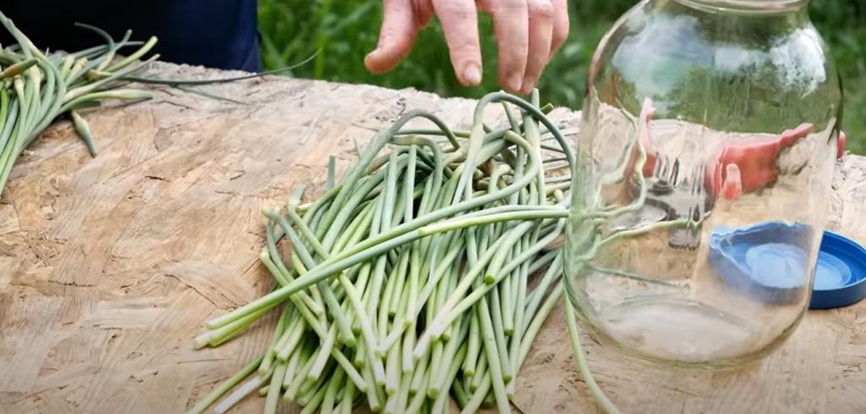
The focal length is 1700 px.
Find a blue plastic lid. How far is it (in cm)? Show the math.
Position in the image: (763, 260)
Opposite edges: (709, 249), (805, 268)
Size in the image = sqrt((805 - 709)^2 + (268 - 249)^2) = 98 px
True size ≈ 6.1 cm
Distance from the camera = focal length * true size / size in the image = 1700 * 6.1 / 98 = 105.8 cm
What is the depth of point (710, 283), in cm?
106.3
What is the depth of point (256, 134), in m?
1.31
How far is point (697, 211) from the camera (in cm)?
108.8
